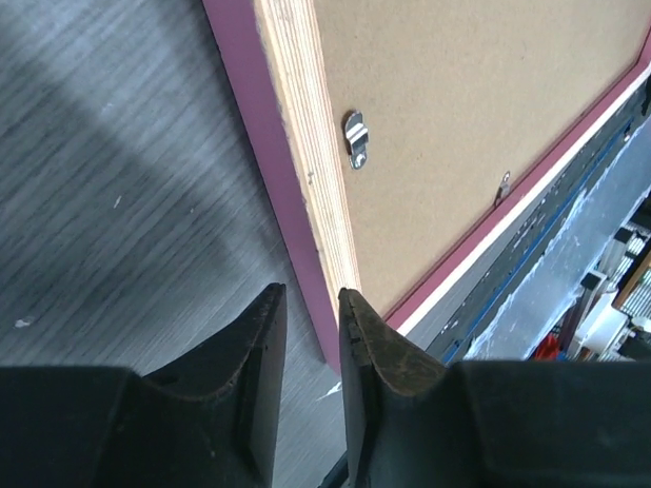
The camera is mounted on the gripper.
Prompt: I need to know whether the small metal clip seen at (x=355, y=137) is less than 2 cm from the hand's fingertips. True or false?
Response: False

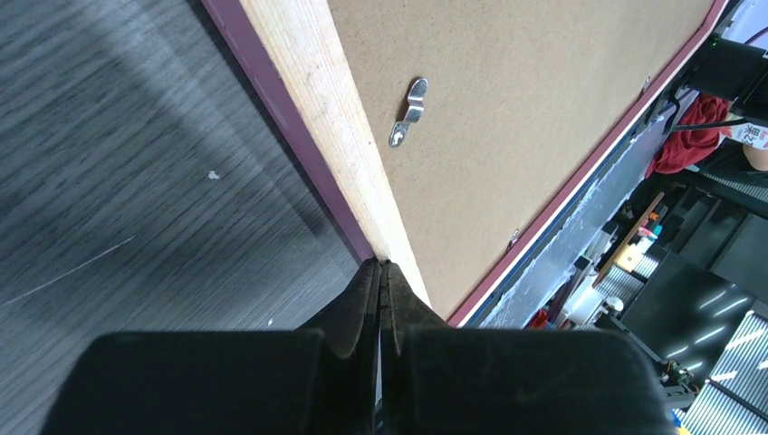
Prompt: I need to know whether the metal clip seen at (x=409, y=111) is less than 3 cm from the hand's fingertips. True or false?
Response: False

